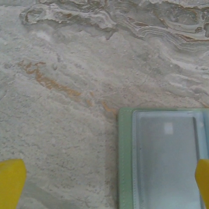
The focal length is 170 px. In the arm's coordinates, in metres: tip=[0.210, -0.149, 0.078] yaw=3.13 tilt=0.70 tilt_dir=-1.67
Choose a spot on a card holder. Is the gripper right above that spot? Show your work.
Card holder: at (162, 161)
Going straight down, the gripper lands at: (105, 160)
Error right in the image: about 0.050 m
Error up in the image: about 0.000 m
Image right, in the arm's axes = (cos(yaw), sin(yaw)) = (cos(3.13), sin(3.13)) = (-1.000, 0.012)
Image up, in the arm's axes = (-sin(yaw), cos(yaw)) = (-0.012, -1.000)
Move = error right * image right + error up * image up = 0.050 * (-1.000, 0.012) + 0.000 * (-0.012, -1.000) = (-0.050, 0.001) m
Target = tip + move = (0.210, -0.149) + (-0.050, 0.001) = (0.160, -0.148) m
Length of the move = sqrt((-0.050)^2 + 0.001^2) = 0.050 m
Lined up (within 0.02 m)? 0.050 >= 0.02, so no
